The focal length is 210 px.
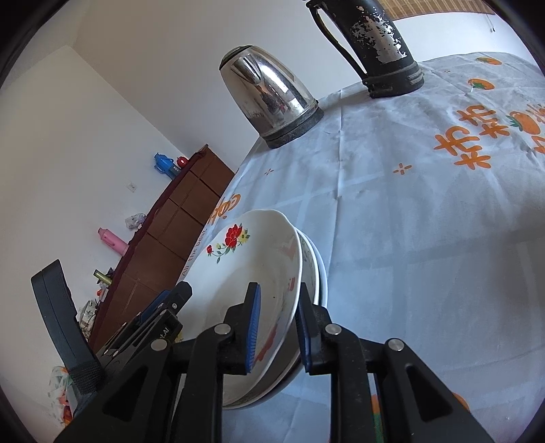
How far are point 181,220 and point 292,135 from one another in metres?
1.71

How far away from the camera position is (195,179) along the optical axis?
2.02 metres

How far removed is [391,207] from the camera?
6.45 inches

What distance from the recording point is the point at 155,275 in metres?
1.58

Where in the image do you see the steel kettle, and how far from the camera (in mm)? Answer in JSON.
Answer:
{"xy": [272, 98], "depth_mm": 368}

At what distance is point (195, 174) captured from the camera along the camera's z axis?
2.02m

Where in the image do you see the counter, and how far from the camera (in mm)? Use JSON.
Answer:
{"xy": [426, 220], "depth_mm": 133}

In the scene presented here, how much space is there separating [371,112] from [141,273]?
1.83 meters

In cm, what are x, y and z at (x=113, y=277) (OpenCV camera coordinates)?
(-139.0, 37.3, 138.3)

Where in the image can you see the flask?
(378, 45)

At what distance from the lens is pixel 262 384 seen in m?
0.09

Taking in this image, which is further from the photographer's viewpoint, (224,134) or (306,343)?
(224,134)

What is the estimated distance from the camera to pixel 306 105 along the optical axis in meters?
0.38

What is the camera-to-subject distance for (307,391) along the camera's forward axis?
115 mm

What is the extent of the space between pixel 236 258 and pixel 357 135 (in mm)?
243

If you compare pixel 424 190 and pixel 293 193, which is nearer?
pixel 424 190

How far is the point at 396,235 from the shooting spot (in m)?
0.15

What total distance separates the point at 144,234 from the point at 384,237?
184.6cm

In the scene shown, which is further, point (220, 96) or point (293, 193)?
point (220, 96)

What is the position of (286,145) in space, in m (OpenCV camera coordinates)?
(0.025, -0.186, 0.410)
